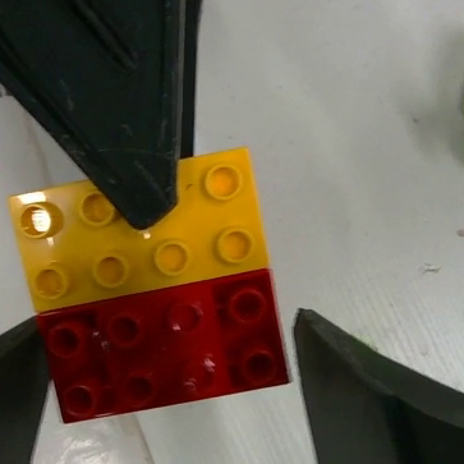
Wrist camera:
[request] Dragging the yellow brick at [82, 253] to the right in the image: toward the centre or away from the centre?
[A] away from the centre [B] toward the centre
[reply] B
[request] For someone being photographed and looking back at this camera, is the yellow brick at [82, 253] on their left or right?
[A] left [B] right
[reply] B
